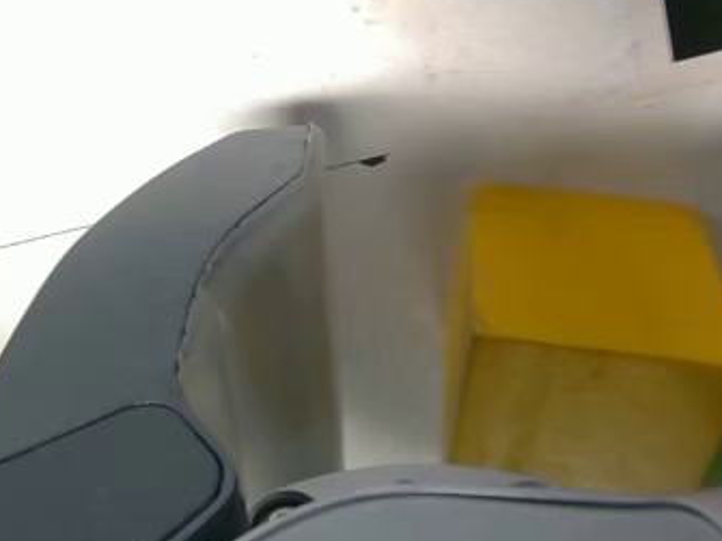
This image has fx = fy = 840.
Question: Pick the nearer of point (x=78, y=33) and point (x=348, y=268).
Answer: point (x=78, y=33)

Question: In this picture, how far from the camera is the yellow cube @ (x=591, y=341)?
Answer: 12.1 cm

Question: Using depth, how far is the yellow cube @ (x=591, y=341) from point (x=78, y=33)?
Answer: 9.8 cm

Question: What's farther from the viewpoint: point (x=373, y=111) or point (x=639, y=535)?
Answer: point (x=373, y=111)

Question: Does point (x=600, y=421) sit beyond the 10 cm mark from the camera? Reply YES or NO.
Answer: YES

Question: camera to point (x=195, y=67) distance pls
Answer: 14.4 cm

